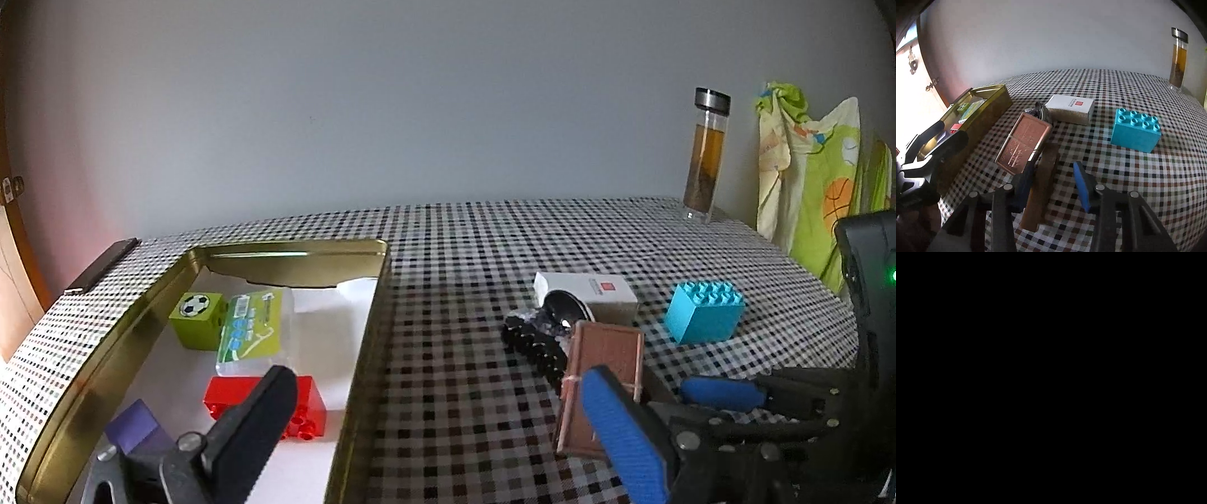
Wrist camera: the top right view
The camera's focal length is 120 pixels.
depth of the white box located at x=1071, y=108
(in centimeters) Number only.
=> 17.2
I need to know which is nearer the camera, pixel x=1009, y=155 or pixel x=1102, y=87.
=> pixel x=1009, y=155
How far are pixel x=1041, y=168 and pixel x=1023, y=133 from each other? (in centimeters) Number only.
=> 4.8
